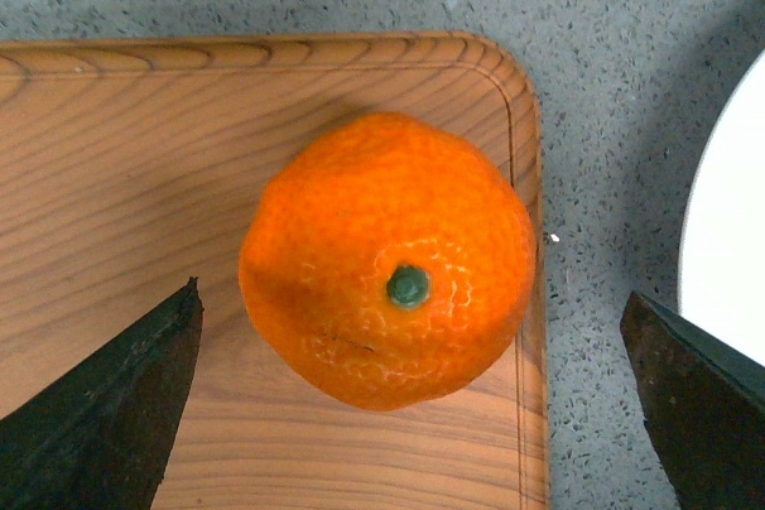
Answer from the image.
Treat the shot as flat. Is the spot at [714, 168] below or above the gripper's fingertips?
Above.
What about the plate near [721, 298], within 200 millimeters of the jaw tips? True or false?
True.
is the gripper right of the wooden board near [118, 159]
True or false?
True.
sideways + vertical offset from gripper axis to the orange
Left: 5 millimeters, up: 8 millimeters.
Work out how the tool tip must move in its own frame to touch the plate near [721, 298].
Right: 109 millimeters, down: 40 millimeters, forward: 50 millimeters.
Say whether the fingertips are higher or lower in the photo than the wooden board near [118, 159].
Lower.
